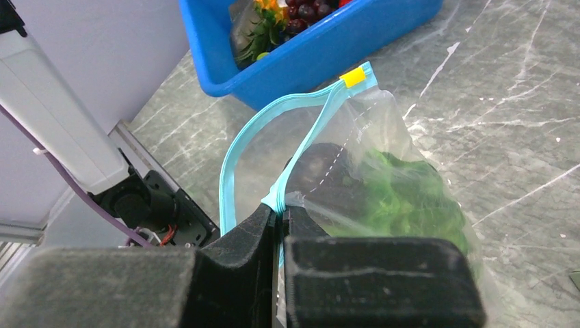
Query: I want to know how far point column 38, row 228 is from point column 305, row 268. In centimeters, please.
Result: about 84.3 centimeters
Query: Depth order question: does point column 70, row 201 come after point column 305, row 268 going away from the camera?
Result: yep
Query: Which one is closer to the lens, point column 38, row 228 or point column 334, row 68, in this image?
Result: point column 334, row 68
